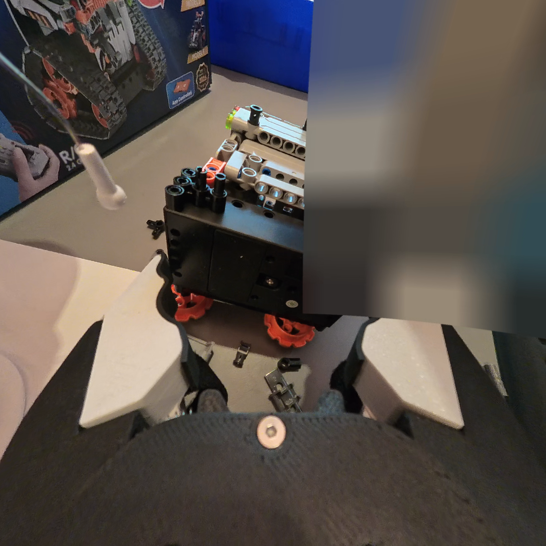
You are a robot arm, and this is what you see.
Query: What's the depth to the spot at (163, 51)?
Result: About 23.9 centimeters
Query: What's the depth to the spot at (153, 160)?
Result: About 24.6 centimeters
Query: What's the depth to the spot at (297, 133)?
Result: About 14.2 centimeters
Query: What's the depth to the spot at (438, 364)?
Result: About 6.7 centimeters
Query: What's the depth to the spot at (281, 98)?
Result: About 36.9 centimeters
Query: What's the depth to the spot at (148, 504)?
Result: About 4.0 centimeters
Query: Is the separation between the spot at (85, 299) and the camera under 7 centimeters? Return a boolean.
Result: False
